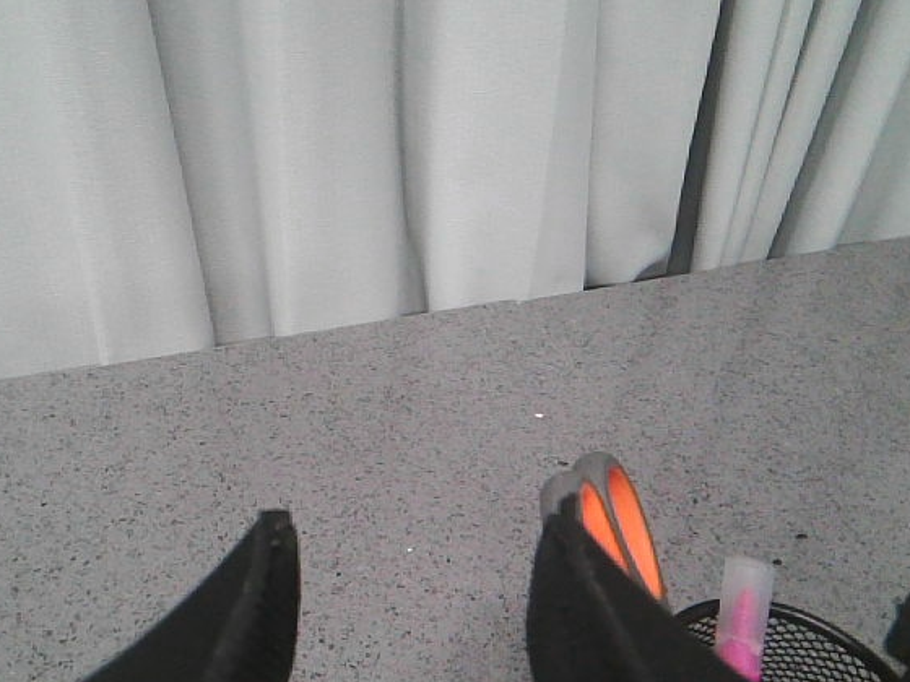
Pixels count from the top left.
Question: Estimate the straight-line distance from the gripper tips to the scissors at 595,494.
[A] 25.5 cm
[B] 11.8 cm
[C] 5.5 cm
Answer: B

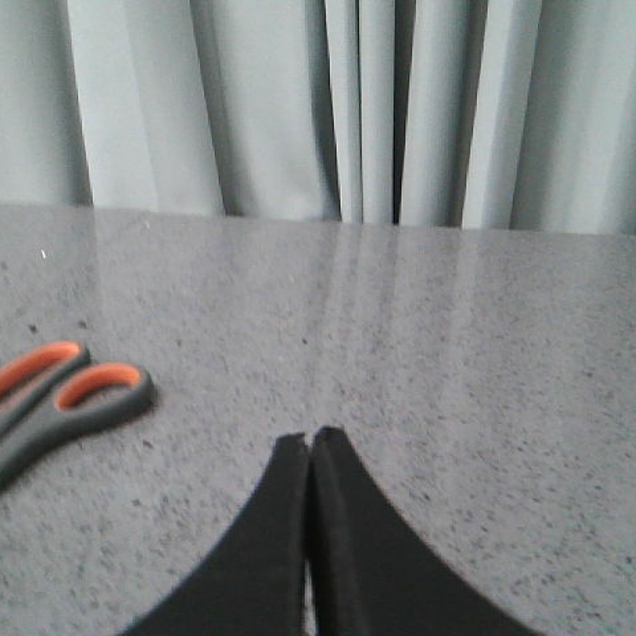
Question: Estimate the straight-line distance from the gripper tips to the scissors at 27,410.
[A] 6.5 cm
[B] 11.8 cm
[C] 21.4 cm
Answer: C

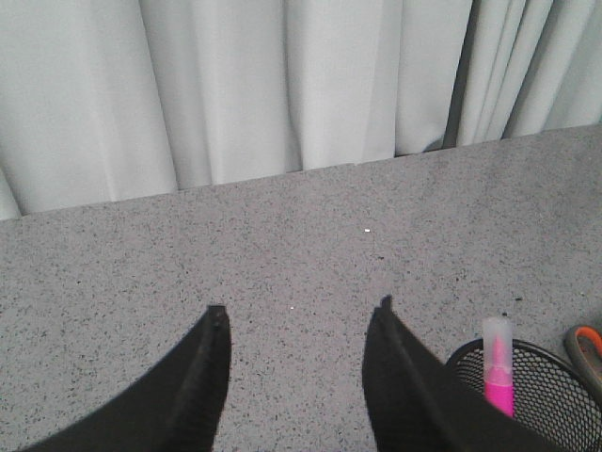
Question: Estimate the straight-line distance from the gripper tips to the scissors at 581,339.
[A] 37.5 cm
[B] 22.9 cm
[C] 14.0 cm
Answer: A

